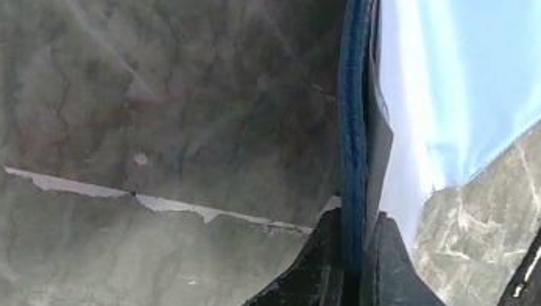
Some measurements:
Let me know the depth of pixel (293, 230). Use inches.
7.2in
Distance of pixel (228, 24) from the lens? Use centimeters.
14.4cm
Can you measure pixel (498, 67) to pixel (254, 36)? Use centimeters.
7.7cm
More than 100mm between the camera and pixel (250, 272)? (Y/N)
Y
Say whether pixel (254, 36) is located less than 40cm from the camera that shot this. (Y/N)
Y
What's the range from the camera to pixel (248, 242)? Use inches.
6.9in
